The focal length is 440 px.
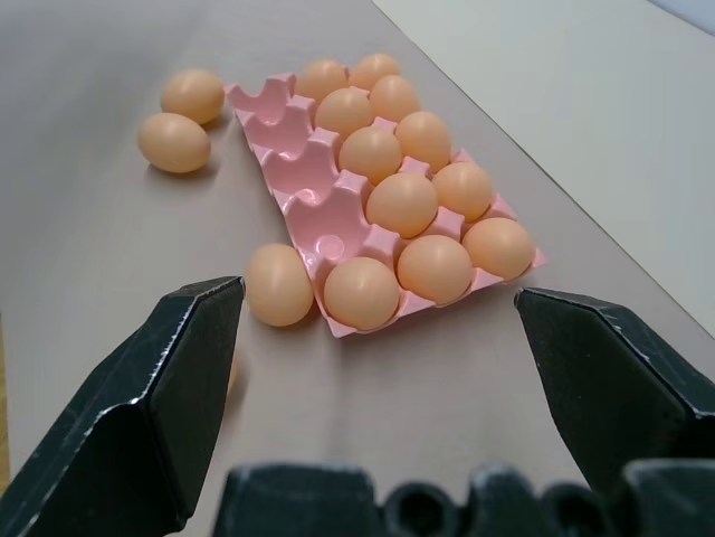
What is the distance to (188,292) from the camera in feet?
0.26

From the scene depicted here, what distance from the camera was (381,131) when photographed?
290 mm

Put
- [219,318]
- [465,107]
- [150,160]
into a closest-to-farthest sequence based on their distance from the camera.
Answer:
[219,318] → [150,160] → [465,107]

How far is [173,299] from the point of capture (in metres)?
0.07

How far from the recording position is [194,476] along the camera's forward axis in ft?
0.23

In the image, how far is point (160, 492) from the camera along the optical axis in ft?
0.20

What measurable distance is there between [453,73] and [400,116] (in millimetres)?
148

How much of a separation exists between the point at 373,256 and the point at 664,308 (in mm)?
187

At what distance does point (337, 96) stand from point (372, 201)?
9.5cm

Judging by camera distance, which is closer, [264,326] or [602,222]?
[264,326]

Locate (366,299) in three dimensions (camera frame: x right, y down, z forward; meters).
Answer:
(0.008, 0.016, 0.217)

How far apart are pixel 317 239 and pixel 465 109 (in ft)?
0.71

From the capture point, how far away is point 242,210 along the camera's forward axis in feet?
0.97

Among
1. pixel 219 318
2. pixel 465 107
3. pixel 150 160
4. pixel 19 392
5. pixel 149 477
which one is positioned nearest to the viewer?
pixel 149 477

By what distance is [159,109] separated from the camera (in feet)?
1.16

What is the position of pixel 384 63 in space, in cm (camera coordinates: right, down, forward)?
(2.7, -16.2, 34.9)

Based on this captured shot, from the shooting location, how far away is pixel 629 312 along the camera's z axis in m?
0.07

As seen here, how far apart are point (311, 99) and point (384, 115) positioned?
0.06m

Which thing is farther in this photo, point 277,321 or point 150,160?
point 150,160

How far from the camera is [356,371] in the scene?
23.2 centimetres

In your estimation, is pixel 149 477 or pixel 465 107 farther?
pixel 465 107

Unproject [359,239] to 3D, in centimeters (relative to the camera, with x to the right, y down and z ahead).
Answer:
(0.5, -1.6, 26.1)

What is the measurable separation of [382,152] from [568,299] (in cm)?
21.2
